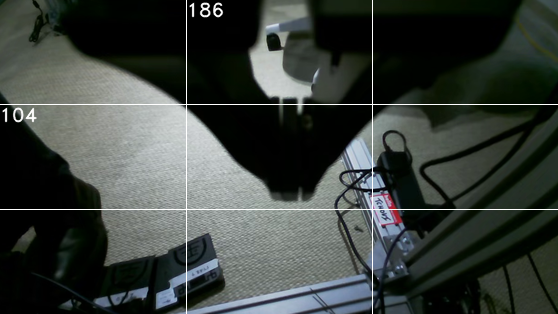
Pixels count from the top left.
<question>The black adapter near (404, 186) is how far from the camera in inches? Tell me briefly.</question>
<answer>24.8 inches.</answer>
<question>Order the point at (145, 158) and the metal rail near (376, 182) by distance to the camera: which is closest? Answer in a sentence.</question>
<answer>I'd say the metal rail near (376, 182).</answer>
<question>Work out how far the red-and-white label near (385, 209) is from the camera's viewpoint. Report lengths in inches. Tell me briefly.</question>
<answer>Around 22.8 inches.</answer>
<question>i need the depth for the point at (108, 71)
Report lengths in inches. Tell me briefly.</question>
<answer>Depth: 41.9 inches.</answer>
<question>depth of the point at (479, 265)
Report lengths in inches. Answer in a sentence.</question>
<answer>The point at (479, 265) sits about 10.9 inches away.</answer>
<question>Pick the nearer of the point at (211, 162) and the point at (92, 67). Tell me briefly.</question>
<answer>The point at (211, 162), it seems.</answer>
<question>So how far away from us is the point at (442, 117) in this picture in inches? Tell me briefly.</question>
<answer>Maybe 34.7 inches.</answer>
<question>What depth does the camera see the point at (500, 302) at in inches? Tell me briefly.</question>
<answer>Looks like 20.3 inches.</answer>
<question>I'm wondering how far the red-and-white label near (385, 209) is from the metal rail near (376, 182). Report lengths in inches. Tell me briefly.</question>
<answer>~3.1 inches</answer>
